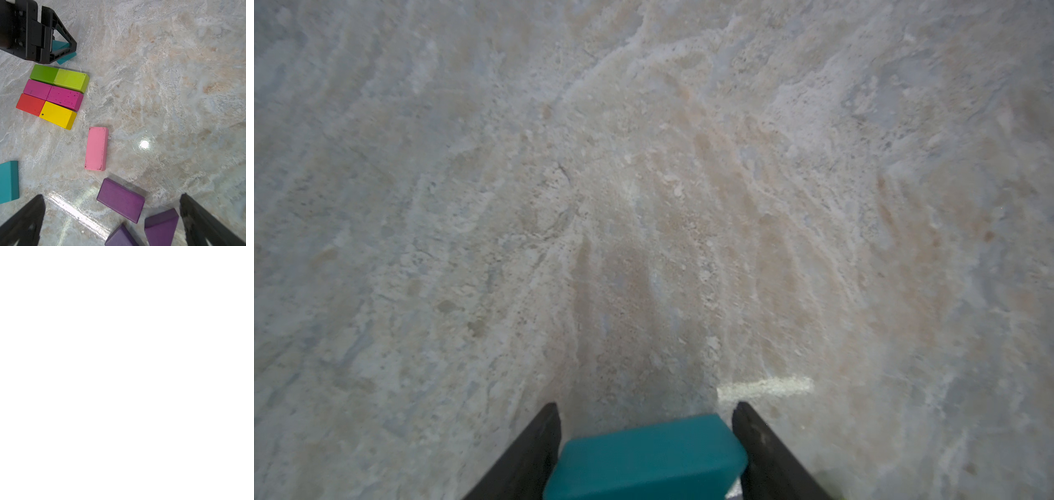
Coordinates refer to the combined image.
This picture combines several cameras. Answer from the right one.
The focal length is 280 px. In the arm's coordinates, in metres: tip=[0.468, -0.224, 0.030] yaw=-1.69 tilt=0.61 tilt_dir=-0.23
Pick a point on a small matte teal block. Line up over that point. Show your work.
Small matte teal block: pixel (648, 455)
Where the gripper would land: (645, 398)
Error right in the image ≈ 0.000 m
Error up in the image ≈ -0.008 m
Image right, in the arm's axes = (cos(yaw), sin(yaw)) = (cos(-1.69), sin(-1.69)) = (-0.119, -0.993)
Image up, in the arm's axes = (-sin(yaw), cos(yaw)) = (0.993, -0.119)
Move = error right × image right + error up × image up = 0.000 × (-0.119, -0.993) + (-0.008) × (0.993, -0.119) = (-0.008, 0.001) m
Goal = tip + move = (0.468, -0.224) + (-0.008, 0.001) = (0.460, -0.223) m
Distance to move = √((-0.008)² + 0.001²) = 0.008 m
Lined up before moving (within 0.02 m)? 0.008 < 0.02, so yes
